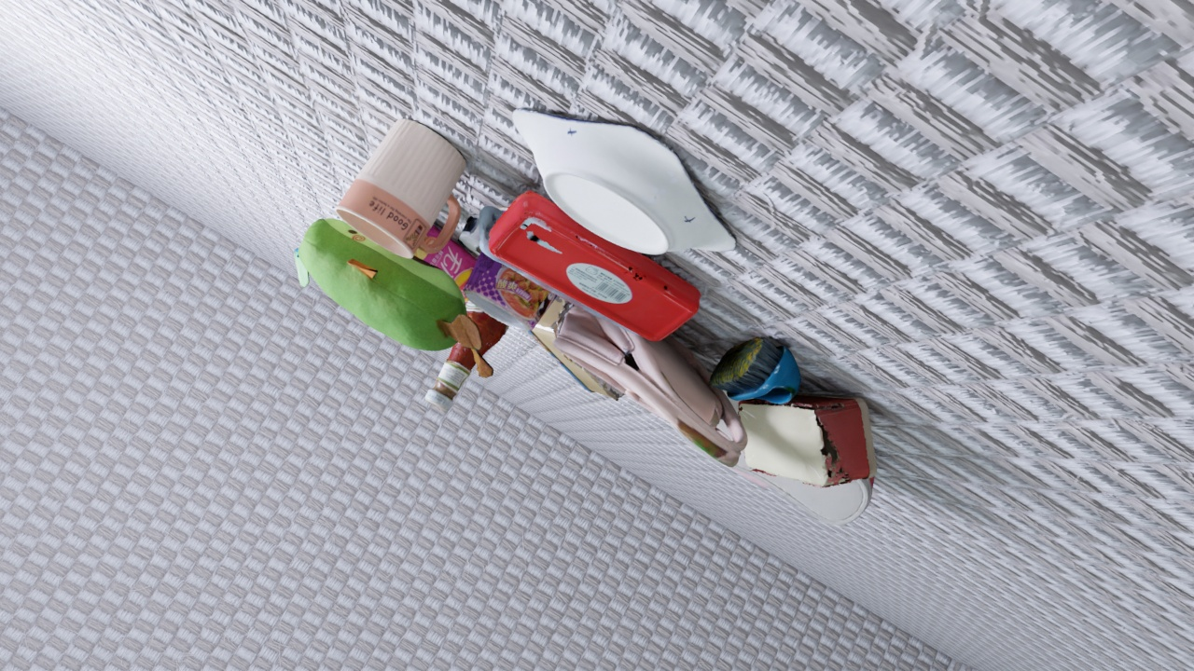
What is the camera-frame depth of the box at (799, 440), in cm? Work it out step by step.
Edges: (740, 459), (875, 459)
Actual span across the line of sight ≈ 14.4 cm
Apparent span = 875 − 740 = 135 px
Focal length ≈ 860 px
Distance from the camera = focal length × actual span ÷ apparent span = 860 × 14.4 ÷ 135 = 91.7 cm
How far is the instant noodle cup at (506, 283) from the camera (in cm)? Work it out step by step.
Edges: (468, 223), (532, 329)
Actual span across the line of sight ≈ 13.2 cm
Apparent span = √((532 − 468)² + (329 − 223)²) = 124 px
Distance from the camera = focal length × actual span ÷ apparent span = 860 × 13.2 ÷ 124 = 91.5 cm
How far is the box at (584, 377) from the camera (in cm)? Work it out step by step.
Edges: (544, 310), (620, 395)
Actual span across the line of sight ≈ 13.9 cm
Apparent span = √((620 − 544)² + (395 − 310)²) = 114 px
Distance from the camera = focal length × actual span ÷ apparent span = 860 × 13.9 ÷ 114 = 104.9 cm
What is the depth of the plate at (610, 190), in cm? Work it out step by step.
Edges: (517, 131), (736, 241)
Actual span across the line of sight ≈ 18.8 cm
Apparent span = √((736 − 517)² + (241 − 131)²) = 245 px
Distance from the camera = focal length × actual span ÷ apparent span = 860 × 18.8 ÷ 245 = 66.0 cm
